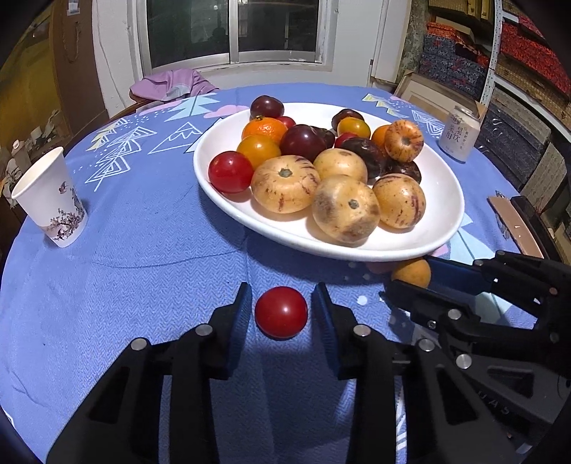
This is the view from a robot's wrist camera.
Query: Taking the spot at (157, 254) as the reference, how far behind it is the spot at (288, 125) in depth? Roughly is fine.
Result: Estimated 0.07 m.
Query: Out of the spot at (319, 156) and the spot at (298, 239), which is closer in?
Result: That would be the spot at (298, 239).
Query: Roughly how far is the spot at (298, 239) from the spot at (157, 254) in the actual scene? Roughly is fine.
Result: Estimated: 0.11 m.
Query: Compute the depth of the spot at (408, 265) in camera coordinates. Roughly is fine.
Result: I'd estimate 0.12 m.
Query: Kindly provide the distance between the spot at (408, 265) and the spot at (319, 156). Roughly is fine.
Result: 0.10 m or so.
